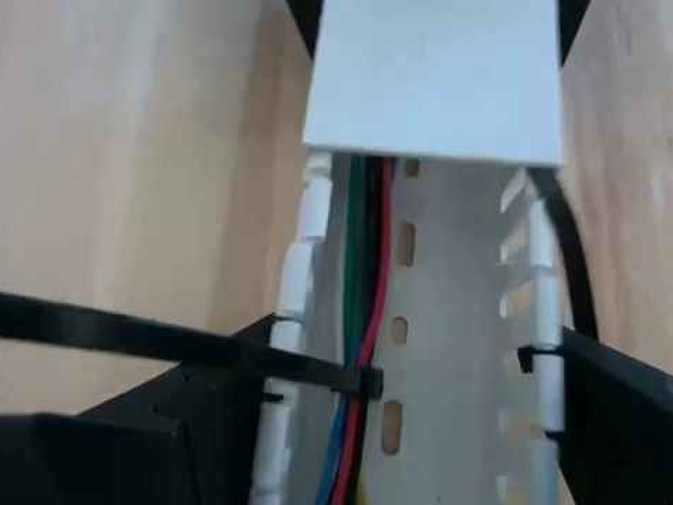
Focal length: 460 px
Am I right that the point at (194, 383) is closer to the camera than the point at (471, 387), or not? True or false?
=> true
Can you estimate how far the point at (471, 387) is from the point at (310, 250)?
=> 0.065 meters
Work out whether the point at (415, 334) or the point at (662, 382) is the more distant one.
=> the point at (415, 334)
